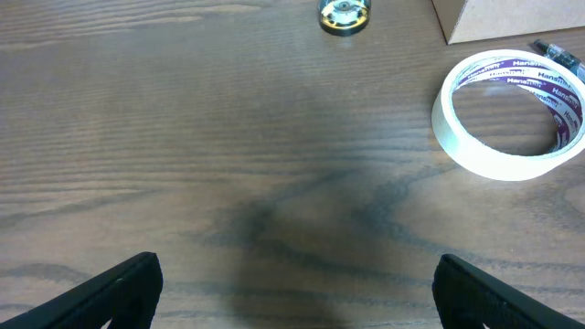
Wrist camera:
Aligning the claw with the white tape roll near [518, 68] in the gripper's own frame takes 15.9 cm right and 4.2 cm up.
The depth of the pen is 21.8 cm.
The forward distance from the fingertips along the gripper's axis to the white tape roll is 14.7 cm.
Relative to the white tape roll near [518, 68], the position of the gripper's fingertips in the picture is lower.
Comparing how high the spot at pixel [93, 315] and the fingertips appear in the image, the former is lower.
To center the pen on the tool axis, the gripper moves 19.7 cm right and 5.0 cm up.
